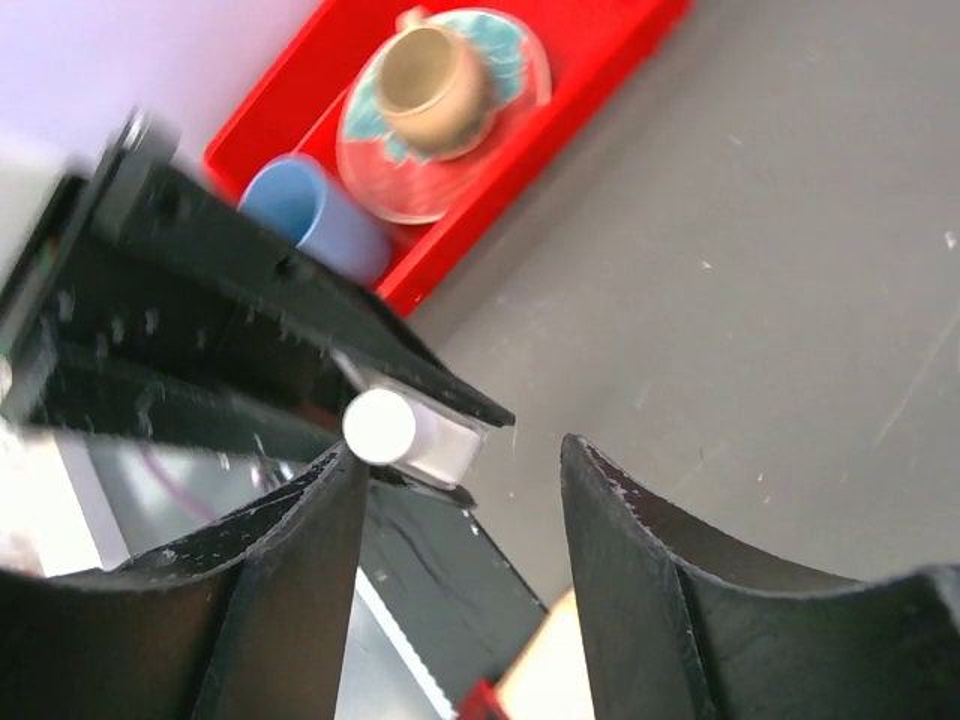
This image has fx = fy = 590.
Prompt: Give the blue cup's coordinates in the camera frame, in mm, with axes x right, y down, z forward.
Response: [-165, -148, 513]

